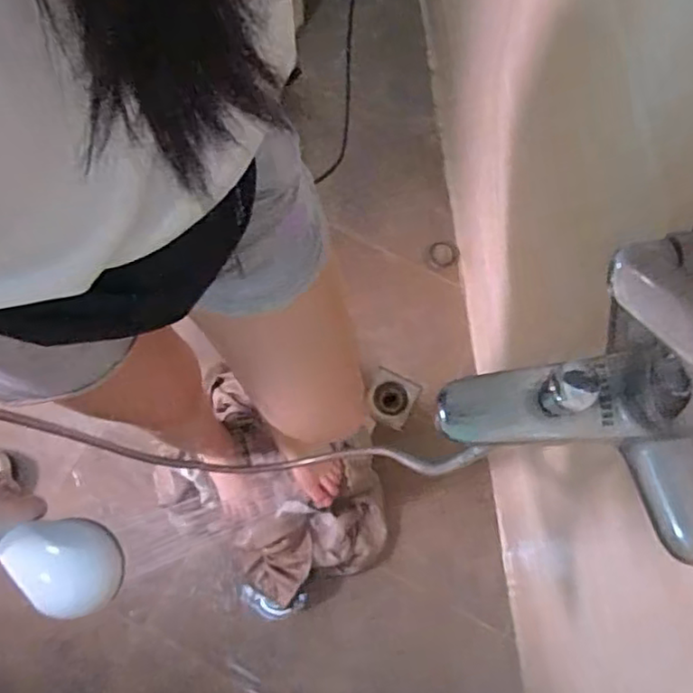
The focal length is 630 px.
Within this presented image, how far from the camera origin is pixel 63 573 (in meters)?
0.529

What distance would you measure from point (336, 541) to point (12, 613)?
60.0 cm

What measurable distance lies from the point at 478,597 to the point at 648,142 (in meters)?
0.874

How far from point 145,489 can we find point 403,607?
0.549 m

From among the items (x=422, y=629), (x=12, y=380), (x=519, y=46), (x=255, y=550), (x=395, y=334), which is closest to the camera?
(x=12, y=380)

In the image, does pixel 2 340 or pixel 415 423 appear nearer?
pixel 2 340

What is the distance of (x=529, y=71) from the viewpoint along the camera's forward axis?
2.330ft

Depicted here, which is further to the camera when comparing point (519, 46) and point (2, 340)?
point (519, 46)

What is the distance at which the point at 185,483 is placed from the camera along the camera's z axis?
3.816 feet

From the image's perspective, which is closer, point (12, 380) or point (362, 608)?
point (12, 380)

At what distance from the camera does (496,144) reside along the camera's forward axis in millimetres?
905

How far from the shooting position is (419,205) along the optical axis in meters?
1.408

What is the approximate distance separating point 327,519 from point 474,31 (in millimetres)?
834

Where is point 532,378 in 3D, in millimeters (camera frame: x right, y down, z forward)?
(90, 16, 296)

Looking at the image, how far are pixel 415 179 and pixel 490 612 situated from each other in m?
0.911

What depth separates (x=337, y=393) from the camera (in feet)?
2.139

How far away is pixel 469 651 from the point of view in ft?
3.335

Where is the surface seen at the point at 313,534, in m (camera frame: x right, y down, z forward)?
(-0.059, 0.346, 1.139)

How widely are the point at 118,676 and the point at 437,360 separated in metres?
0.830

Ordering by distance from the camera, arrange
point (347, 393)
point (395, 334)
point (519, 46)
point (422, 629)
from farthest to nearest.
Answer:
1. point (395, 334)
2. point (422, 629)
3. point (519, 46)
4. point (347, 393)

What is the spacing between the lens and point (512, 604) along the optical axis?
3.427ft

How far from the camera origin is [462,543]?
112.7 centimetres

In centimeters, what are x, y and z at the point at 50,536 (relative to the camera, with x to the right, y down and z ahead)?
(-24.4, 15.9, 53.0)
